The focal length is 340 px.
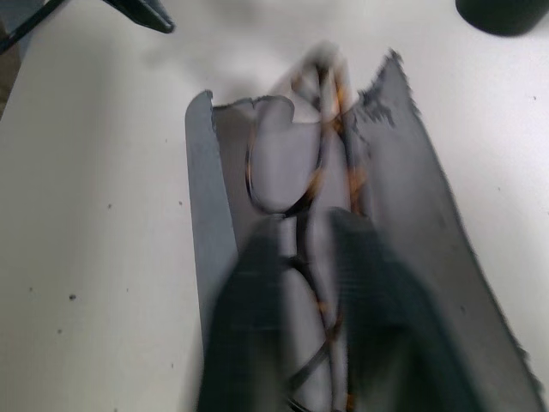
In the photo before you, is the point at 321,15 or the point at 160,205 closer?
the point at 160,205

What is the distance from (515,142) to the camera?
7.23 inches

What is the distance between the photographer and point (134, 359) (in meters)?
0.14

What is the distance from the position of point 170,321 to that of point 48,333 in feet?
0.17

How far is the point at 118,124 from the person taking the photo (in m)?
0.19

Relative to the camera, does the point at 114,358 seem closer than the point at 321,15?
Yes

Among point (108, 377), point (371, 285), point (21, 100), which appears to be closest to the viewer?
point (371, 285)

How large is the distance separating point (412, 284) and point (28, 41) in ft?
0.86

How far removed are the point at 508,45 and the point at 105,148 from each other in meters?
0.26

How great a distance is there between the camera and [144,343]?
14.0cm

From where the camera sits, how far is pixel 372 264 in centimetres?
7.1

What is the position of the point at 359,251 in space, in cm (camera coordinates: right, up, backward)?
(2.0, -1.0, -7.4)

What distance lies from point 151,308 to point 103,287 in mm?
25

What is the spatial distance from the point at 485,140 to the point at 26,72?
0.27 metres

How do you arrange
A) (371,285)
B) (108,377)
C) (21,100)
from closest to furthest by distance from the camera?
(371,285) < (108,377) < (21,100)

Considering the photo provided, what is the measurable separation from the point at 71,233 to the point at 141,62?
111 mm

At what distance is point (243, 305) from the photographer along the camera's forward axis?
6.5 cm

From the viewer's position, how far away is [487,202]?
0.17 meters

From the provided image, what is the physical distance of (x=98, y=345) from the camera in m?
0.14

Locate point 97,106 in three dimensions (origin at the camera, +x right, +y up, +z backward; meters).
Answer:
(-0.099, 0.057, -0.192)

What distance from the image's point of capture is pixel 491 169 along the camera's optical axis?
0.573 feet

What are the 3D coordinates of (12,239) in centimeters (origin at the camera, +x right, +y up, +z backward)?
(-12.3, -1.6, -15.9)

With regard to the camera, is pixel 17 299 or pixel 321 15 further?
pixel 321 15
